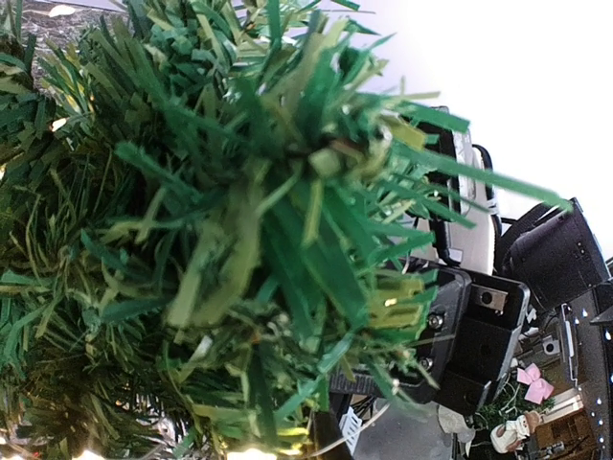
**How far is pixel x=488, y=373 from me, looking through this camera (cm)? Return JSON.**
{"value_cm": 12.8}

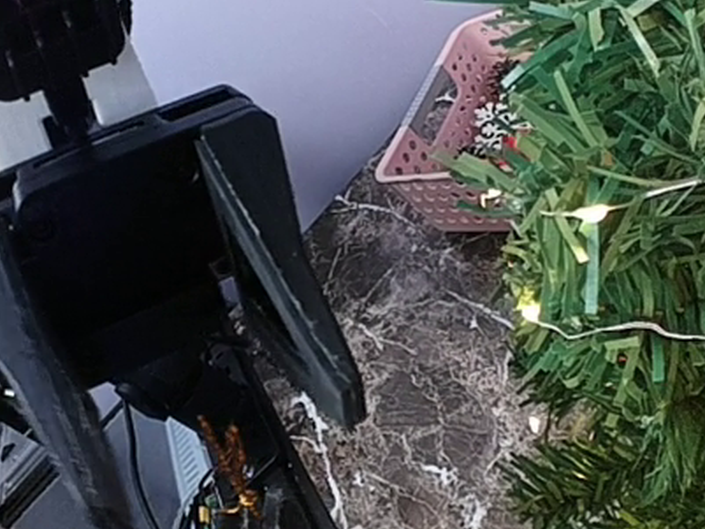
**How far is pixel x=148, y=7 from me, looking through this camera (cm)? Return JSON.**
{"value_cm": 58.7}

